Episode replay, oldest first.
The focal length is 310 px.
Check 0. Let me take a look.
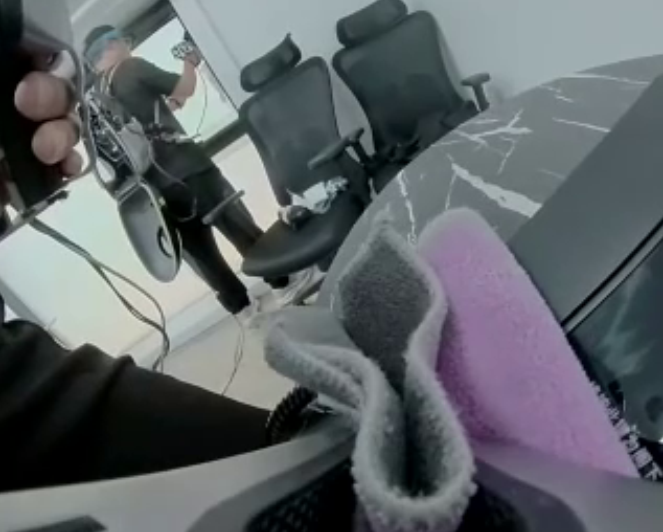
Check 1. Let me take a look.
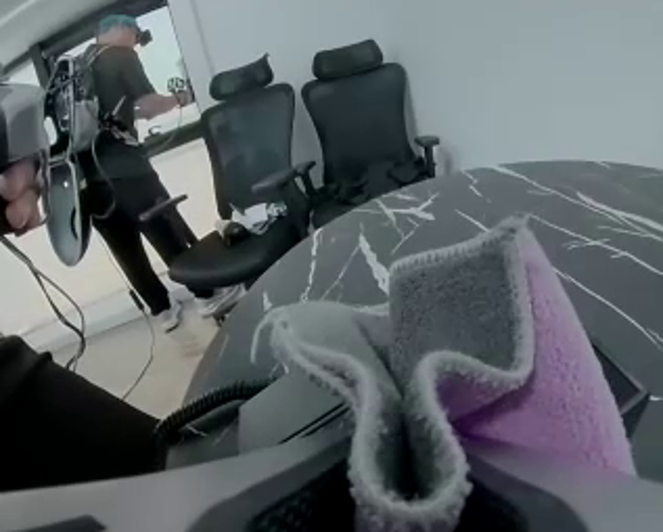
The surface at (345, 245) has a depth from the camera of 0.42 meters.
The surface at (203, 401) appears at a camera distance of 0.23 meters.
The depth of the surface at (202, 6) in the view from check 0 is 1.29 meters.
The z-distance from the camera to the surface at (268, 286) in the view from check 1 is 0.39 meters.
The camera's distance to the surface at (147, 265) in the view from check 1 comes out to 1.70 meters.
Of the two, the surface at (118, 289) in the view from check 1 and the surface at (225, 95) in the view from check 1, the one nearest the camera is the surface at (225, 95) in the view from check 1.
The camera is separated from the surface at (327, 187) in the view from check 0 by 1.34 meters.
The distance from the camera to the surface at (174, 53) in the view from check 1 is 1.54 meters.
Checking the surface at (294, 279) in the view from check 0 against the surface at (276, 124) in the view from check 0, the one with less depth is the surface at (276, 124) in the view from check 0.
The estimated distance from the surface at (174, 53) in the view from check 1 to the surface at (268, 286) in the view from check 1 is 1.85 meters.
